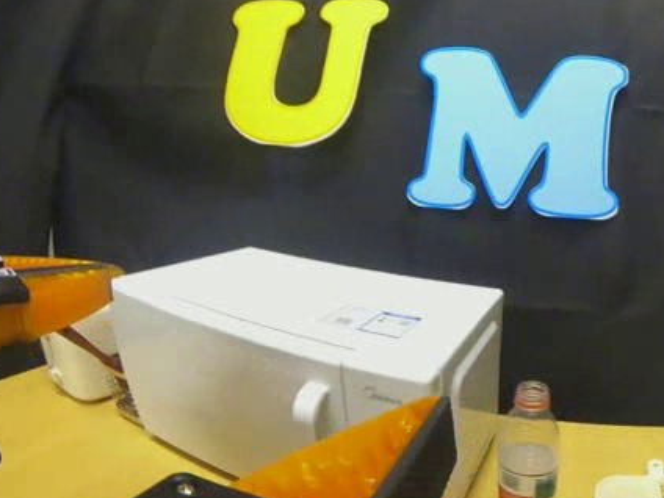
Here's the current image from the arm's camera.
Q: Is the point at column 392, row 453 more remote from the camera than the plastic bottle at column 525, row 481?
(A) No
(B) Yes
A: (A)
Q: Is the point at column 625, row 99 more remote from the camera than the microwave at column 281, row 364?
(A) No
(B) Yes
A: (B)
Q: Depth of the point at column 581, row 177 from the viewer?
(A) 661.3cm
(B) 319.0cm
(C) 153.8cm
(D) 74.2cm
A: (D)
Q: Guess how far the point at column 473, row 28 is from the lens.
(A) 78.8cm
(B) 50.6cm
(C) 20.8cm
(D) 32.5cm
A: (A)
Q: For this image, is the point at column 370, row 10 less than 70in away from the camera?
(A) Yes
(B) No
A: (A)
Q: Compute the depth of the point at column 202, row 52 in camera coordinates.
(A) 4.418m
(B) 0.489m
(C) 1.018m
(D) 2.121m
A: (C)
